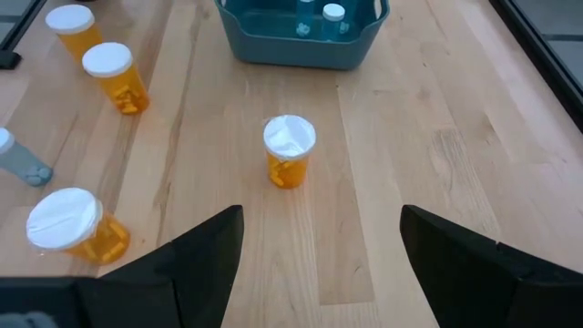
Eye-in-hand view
Looking at this frame, how far are the fingertips from the small bottle located at 21,163 (centimetres)? Number only.
=> 29.5
Looking at this frame, how far are the fingertips from the close white cap located at 288,132 (centimetres)? Number only.
=> 15.2
